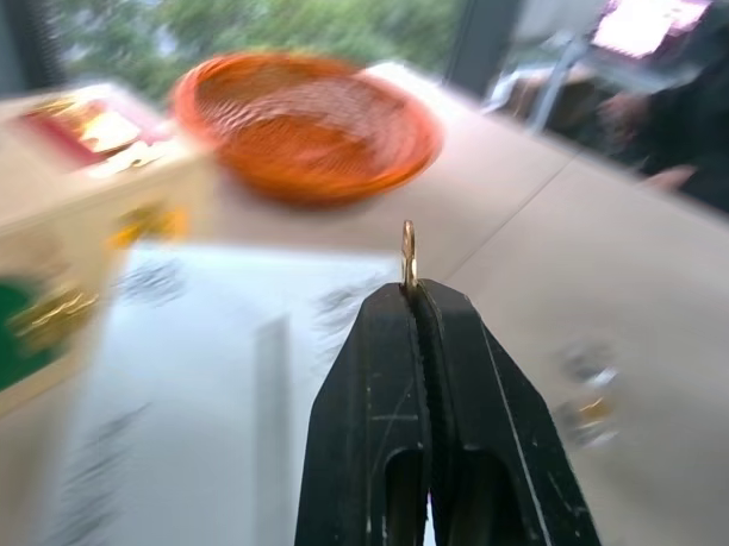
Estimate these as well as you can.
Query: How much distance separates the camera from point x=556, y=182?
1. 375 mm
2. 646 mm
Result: 2.
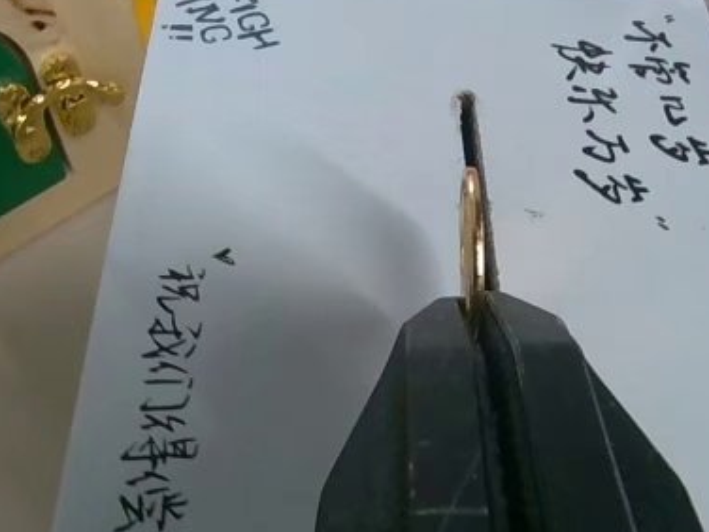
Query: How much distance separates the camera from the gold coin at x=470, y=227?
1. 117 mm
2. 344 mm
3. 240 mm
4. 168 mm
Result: 1.
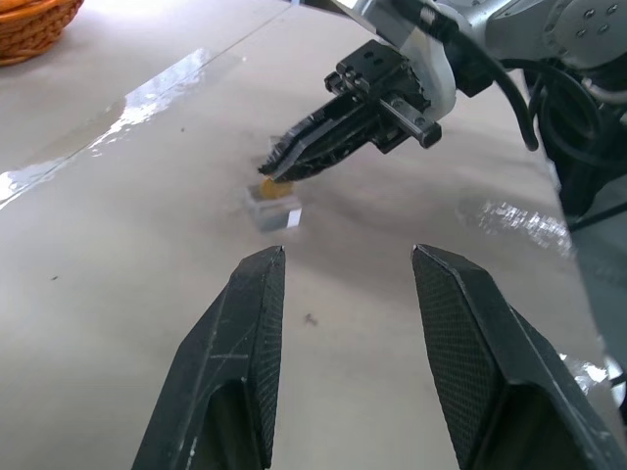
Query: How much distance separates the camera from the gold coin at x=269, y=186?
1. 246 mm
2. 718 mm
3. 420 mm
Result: 1.
